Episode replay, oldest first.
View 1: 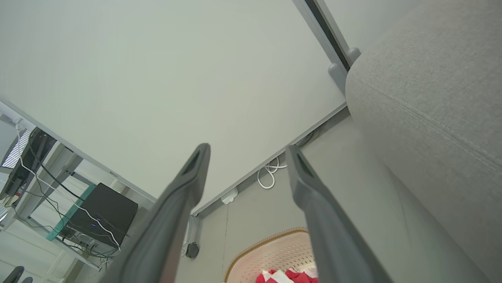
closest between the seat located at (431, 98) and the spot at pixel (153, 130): The seat located at (431, 98)
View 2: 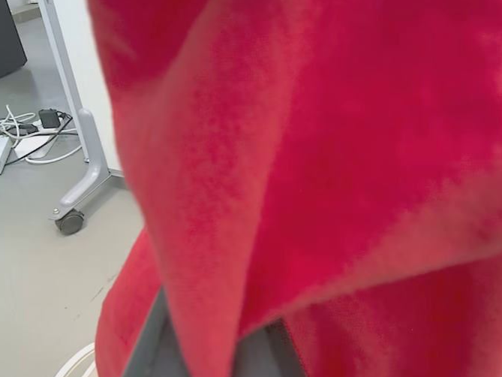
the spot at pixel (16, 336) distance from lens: 0.622 m
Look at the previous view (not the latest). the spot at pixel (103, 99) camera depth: 0.670 m
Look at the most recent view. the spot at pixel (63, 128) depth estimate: 1.247 m
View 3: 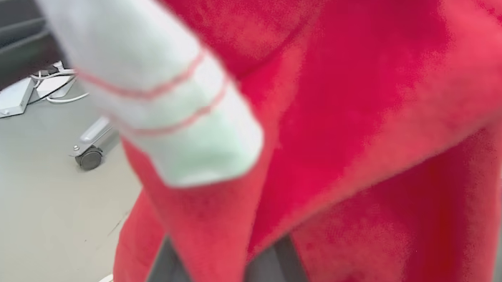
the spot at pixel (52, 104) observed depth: 1.109 m
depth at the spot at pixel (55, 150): 0.928 m
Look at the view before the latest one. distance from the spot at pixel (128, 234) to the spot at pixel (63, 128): 0.636 m
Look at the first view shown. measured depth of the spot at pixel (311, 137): 0.868 m
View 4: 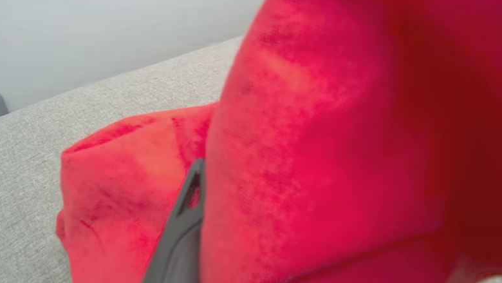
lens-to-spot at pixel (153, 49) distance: 0.683 m
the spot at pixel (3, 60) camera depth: 0.468 m
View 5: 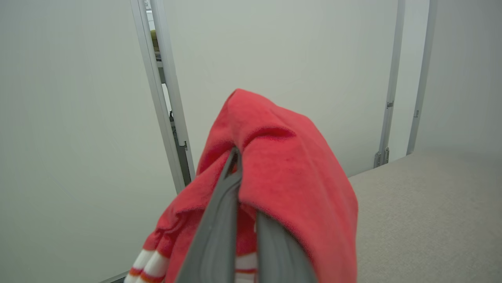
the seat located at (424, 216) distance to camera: 0.412 m
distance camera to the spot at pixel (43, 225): 0.523 m
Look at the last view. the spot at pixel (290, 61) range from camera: 0.699 m
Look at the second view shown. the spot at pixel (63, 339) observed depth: 0.620 m
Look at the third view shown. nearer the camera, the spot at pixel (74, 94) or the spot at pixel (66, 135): The spot at pixel (66, 135)
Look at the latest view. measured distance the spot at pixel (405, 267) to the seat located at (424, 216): 0.164 m
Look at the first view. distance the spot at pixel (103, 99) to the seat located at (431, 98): 0.867 m
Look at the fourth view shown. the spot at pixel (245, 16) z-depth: 0.840 m
